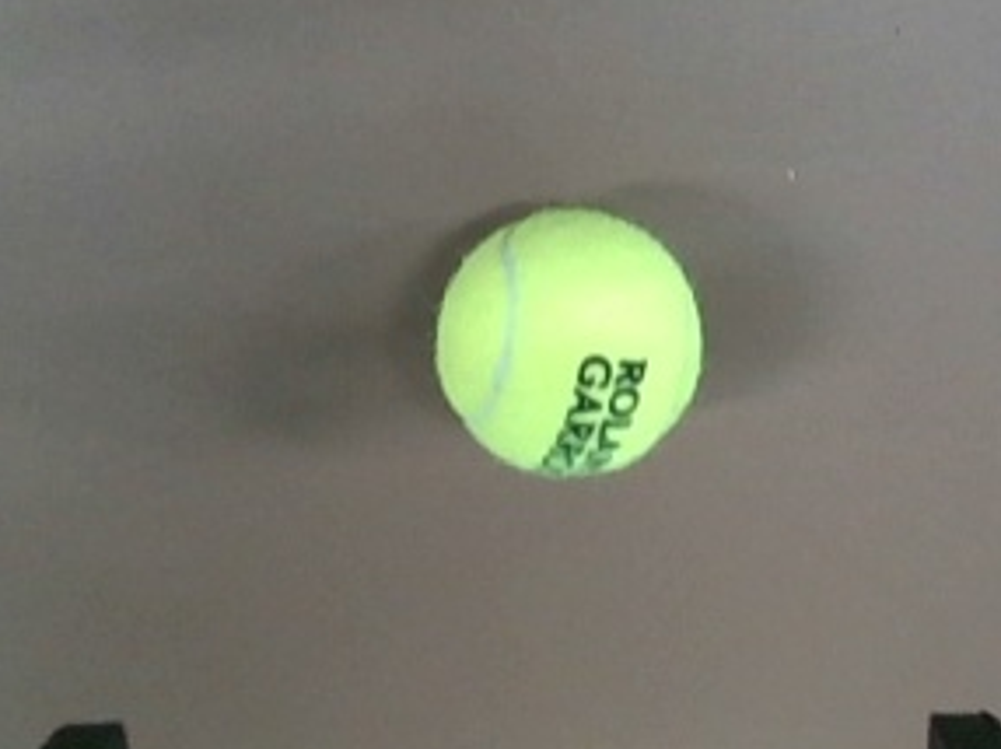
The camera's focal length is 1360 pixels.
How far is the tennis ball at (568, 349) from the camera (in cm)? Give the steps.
Real size ≈ 6.6 cm
Endpoints: (568, 208), (568, 474)
Apparent size = 474 - 208 = 266 px
Depth = focal length × real size / apparent size = 1360 × 6.6 / 266 = 33.7 cm
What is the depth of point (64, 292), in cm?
37.7
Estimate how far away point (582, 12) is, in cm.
35.1
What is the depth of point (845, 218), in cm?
37.2
